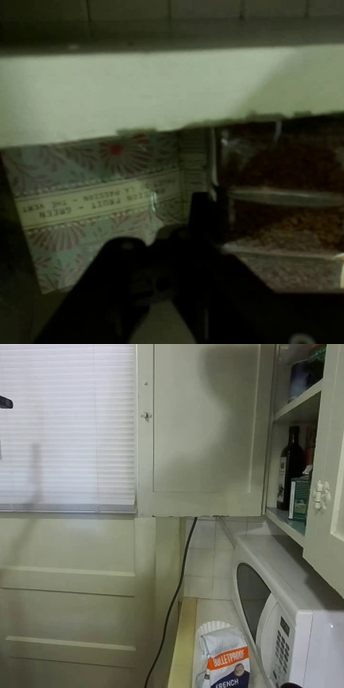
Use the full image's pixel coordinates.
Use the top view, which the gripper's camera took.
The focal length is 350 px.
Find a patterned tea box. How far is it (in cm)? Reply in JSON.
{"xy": [95, 206], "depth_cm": 15.7}
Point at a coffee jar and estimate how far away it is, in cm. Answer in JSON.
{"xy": [286, 167], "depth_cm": 12.0}
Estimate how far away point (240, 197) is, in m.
0.127
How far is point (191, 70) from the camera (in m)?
0.089
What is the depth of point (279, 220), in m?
0.129
